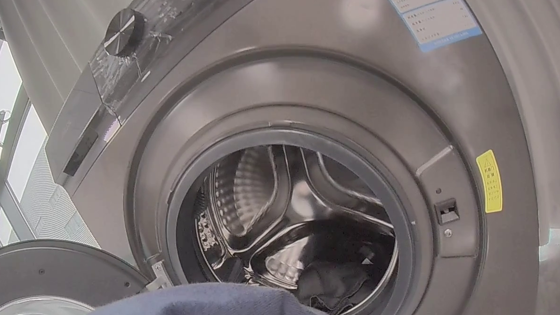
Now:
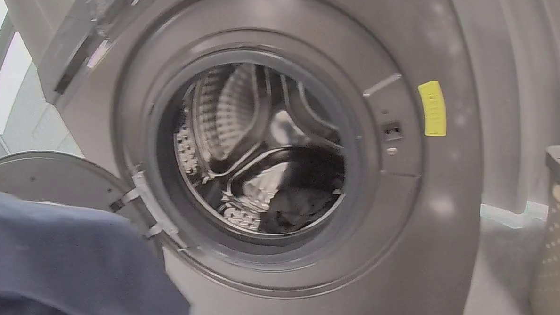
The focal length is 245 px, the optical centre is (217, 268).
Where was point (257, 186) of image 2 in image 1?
[279, 259]
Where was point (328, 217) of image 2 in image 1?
[371, 301]
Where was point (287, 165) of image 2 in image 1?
[311, 239]
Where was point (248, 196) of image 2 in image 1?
[272, 271]
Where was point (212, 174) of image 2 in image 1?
[231, 251]
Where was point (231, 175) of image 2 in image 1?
[252, 251]
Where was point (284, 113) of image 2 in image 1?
[304, 184]
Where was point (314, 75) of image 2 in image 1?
[358, 154]
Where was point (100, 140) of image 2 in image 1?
[114, 227]
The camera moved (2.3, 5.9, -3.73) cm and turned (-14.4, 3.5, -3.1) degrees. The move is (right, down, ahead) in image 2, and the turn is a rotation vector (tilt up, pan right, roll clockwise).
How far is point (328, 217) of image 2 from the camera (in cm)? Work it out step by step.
Same point in image 1: (371, 301)
Lens distortion: too large to triangulate
Estimated depth ≈ 36.6 cm
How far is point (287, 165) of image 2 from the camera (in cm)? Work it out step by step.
Same point in image 1: (311, 239)
Lens distortion: too large to triangulate
Estimated depth ≈ 56.5 cm
